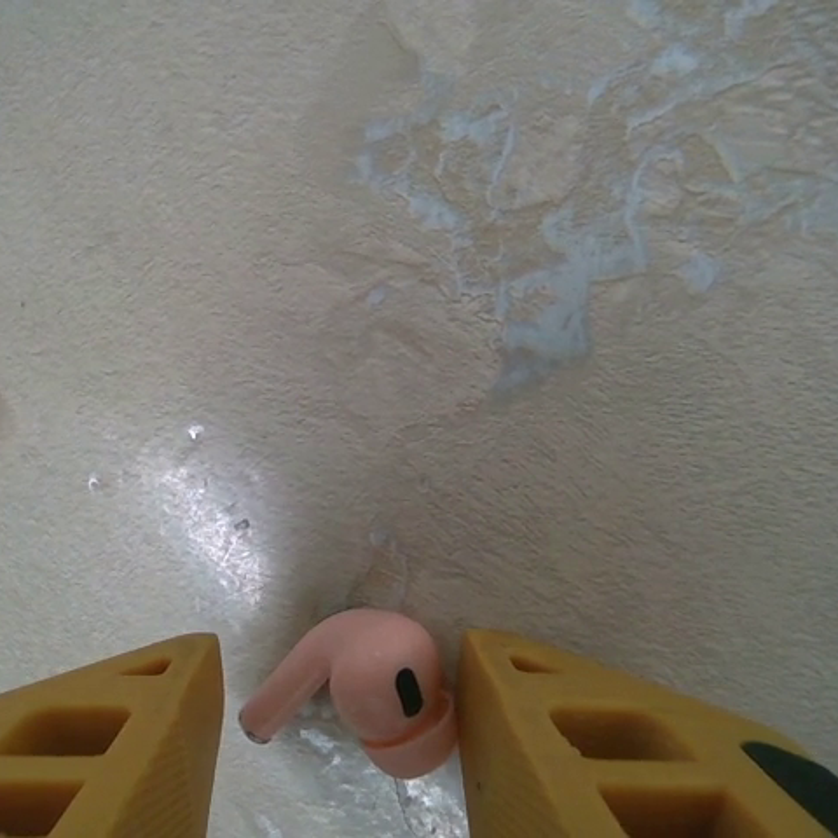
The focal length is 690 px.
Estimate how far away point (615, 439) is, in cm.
8.7
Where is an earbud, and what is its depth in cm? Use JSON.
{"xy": [377, 662], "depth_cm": 8.5}
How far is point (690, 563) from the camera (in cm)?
8.5
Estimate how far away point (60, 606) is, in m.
0.116
